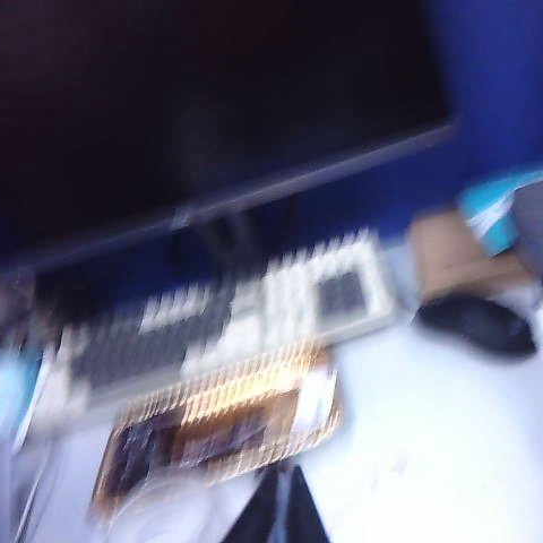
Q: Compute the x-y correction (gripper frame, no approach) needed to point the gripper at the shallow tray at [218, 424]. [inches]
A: 4.1 inches to the left, 11.8 inches down
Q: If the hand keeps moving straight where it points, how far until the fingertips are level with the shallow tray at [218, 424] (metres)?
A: 0.277 metres
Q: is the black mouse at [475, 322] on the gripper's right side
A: Yes
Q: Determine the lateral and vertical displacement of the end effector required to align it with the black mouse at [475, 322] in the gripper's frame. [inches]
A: 5.3 inches to the right, 8.2 inches down
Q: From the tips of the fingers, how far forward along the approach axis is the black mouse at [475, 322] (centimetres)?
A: 31.9 centimetres
